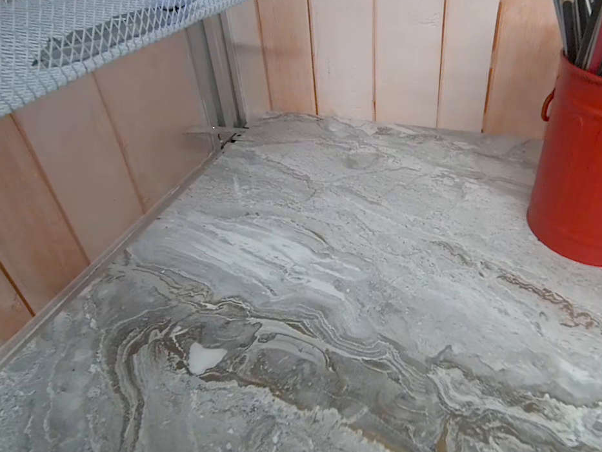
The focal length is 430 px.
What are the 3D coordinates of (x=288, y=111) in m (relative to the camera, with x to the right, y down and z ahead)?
(-0.010, -0.122, 0.519)

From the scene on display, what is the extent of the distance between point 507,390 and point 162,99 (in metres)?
0.397

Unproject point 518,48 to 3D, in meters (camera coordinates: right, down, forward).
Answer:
(0.209, -0.161, 0.390)

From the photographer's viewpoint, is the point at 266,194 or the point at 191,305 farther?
the point at 266,194

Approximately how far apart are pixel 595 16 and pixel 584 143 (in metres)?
0.068

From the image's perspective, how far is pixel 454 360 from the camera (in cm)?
22.4

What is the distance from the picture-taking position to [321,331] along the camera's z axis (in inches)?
10.05

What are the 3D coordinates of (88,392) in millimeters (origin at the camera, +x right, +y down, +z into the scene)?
(-105, 80, 249)

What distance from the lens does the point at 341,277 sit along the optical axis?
28.7cm

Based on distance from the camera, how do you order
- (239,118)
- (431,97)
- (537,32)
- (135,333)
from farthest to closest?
1. (239,118)
2. (431,97)
3. (537,32)
4. (135,333)

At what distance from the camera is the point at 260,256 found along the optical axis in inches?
12.41

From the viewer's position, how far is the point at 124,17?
258 millimetres

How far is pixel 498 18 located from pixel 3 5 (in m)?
0.365

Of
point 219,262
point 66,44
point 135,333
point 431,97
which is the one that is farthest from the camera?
point 431,97

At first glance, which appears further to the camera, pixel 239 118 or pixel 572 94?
pixel 239 118

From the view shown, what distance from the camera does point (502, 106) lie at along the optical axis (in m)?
0.420

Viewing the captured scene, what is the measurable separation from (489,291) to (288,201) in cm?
17.6

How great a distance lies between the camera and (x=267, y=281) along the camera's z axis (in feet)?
0.969

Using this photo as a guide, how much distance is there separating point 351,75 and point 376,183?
152mm

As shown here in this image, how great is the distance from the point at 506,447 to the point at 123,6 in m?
0.286

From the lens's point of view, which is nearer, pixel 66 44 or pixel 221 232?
pixel 66 44

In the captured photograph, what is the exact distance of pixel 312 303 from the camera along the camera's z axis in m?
0.273

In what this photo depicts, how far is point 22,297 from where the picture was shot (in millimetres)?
360
